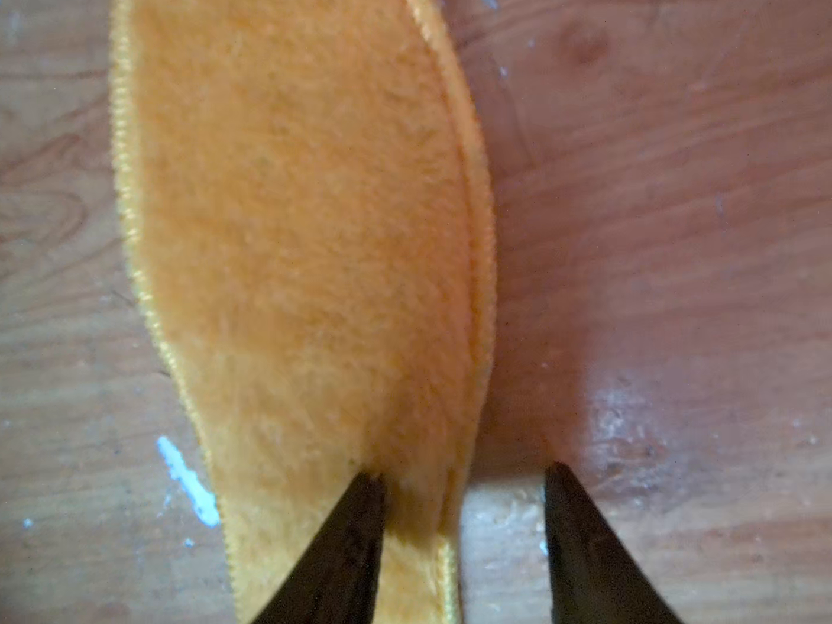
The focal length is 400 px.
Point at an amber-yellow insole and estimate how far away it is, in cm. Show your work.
Position in the image: (303, 182)
Edge pixels: (132, 275), (492, 261)
Apparent span = sqrt((492 - 132)**2 + (275 - 261)**2) = 360 px
True span ~ 8.3 cm
Depth = focal length * true span / apparent span = 400 * 8.3 / 360 = 9.2 cm
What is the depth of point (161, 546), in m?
0.11
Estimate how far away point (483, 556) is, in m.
0.10
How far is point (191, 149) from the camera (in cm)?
8.6
